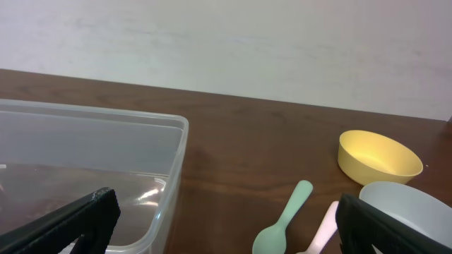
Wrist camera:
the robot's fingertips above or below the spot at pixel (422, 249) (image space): Above.
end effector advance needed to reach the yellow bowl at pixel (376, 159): 11.1 inches.
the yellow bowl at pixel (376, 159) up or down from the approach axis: Down.
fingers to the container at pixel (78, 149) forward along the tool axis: 8.0 inches.
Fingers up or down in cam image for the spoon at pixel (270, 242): Down.
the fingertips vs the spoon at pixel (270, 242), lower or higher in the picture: Higher.
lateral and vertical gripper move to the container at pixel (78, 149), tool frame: 8.1 inches left, 3.6 inches down.
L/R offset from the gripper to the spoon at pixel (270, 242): 2.1 inches right.
